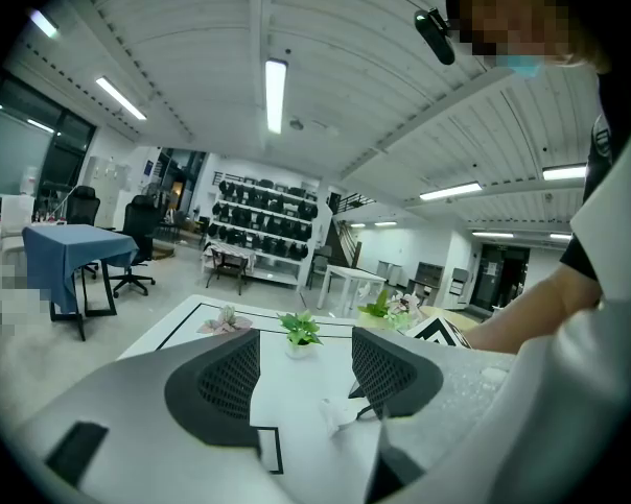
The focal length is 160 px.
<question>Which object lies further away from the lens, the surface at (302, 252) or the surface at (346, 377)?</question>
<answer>Farther: the surface at (302, 252)</answer>
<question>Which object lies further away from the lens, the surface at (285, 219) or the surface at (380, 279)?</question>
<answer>Farther: the surface at (285, 219)</answer>
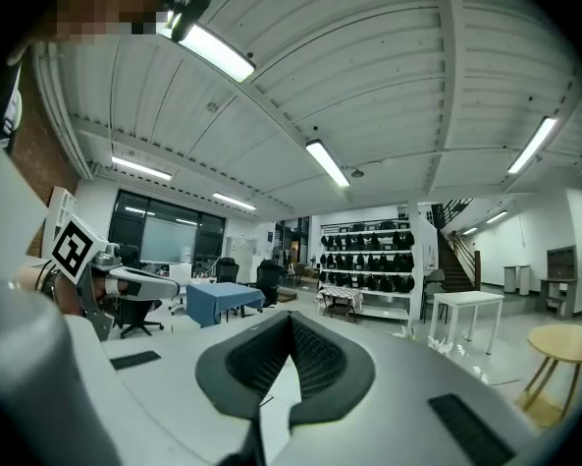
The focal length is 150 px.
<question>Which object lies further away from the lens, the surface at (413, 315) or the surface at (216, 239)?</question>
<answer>Farther: the surface at (216, 239)</answer>
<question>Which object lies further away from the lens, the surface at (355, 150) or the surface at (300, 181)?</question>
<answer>Farther: the surface at (300, 181)</answer>
